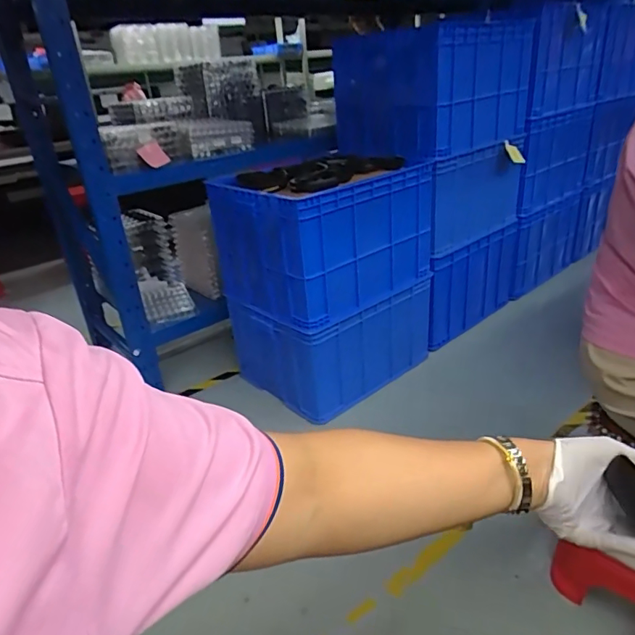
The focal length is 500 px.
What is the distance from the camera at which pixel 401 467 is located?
360mm

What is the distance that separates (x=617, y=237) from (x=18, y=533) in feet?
2.713

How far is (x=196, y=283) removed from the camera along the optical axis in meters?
1.809

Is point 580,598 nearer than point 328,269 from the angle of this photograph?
Yes

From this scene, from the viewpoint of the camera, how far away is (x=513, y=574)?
1.057 m

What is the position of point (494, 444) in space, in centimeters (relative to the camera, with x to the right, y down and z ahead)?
(14.4, 10.4, 41.0)

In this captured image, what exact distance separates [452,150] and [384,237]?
34.0 centimetres

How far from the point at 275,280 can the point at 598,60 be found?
59.64 inches

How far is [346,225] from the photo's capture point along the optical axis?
1367 millimetres

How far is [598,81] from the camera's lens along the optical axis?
1.908 metres

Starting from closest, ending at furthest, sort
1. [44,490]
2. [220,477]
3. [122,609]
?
[44,490]
[122,609]
[220,477]

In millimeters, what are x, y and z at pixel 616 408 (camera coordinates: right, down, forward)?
(462, 141, 779)

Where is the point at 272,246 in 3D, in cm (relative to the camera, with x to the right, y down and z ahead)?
(-12.1, -19.1, 134.8)

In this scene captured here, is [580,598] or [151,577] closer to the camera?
[151,577]

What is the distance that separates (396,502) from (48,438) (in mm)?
246

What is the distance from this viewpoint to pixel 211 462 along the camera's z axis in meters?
0.257

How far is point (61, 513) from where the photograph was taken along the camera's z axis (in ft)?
0.585

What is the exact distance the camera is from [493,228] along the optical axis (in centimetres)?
179.8

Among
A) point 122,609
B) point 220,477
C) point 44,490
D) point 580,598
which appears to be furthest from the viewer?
point 580,598

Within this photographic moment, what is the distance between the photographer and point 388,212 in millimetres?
1436

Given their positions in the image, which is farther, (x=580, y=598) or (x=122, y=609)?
(x=580, y=598)

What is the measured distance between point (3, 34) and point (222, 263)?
98.8 centimetres

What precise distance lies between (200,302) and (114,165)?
1.802 feet
